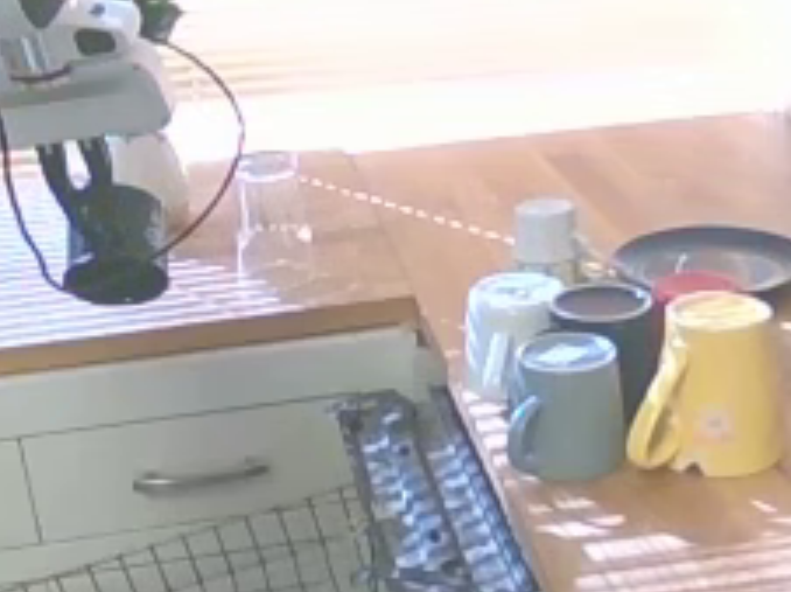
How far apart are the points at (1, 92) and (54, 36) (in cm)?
8.9
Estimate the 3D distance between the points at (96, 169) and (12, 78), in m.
0.108
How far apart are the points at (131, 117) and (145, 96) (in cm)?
2.5
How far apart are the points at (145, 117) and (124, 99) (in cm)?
2.3
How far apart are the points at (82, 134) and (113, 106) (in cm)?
4.2
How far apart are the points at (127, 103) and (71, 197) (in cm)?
11.7
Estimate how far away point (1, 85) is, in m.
1.175
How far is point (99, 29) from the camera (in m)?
1.134
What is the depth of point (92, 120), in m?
1.195
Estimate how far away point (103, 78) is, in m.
1.175
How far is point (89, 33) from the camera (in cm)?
113.3
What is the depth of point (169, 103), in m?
1.193
